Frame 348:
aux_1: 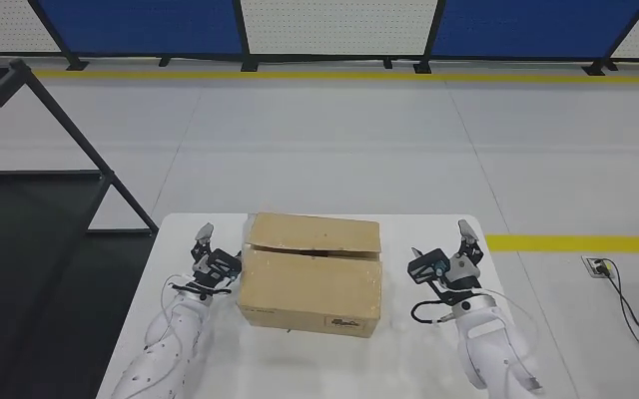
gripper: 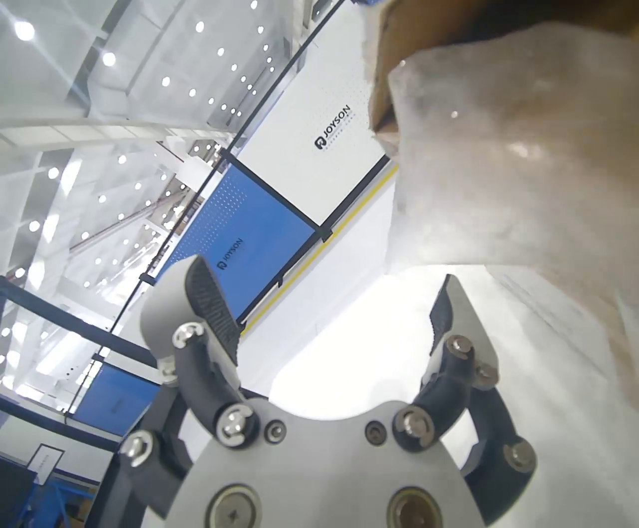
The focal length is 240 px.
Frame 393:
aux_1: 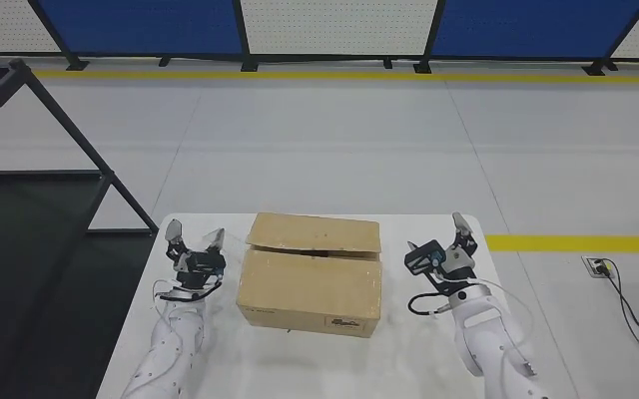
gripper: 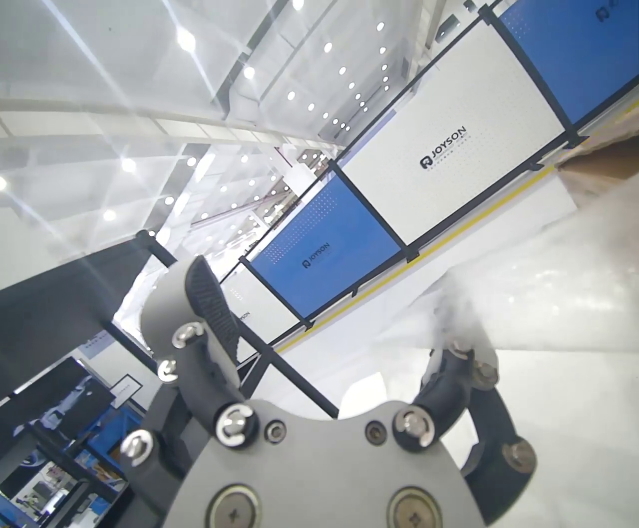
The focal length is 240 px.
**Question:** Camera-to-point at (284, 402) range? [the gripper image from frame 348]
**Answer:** around 0.33 m

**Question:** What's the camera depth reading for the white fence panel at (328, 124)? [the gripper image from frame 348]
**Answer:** around 1.97 m

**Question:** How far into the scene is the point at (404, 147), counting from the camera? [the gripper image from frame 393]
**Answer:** around 1.95 m

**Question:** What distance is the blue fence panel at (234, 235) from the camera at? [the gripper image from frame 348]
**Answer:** around 2.32 m

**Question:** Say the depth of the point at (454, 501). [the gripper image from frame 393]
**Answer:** around 0.05 m

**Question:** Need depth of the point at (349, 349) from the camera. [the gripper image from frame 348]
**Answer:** around 0.30 m

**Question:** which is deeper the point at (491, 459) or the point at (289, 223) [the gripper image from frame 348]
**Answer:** the point at (289, 223)

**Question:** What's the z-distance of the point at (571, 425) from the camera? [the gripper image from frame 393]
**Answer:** around 0.16 m

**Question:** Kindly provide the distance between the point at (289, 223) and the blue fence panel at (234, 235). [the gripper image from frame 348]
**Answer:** around 0.55 m

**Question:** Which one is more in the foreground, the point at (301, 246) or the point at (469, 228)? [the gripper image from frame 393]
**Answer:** the point at (469, 228)

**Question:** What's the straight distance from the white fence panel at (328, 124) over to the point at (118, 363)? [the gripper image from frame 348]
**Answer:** around 3.18 m

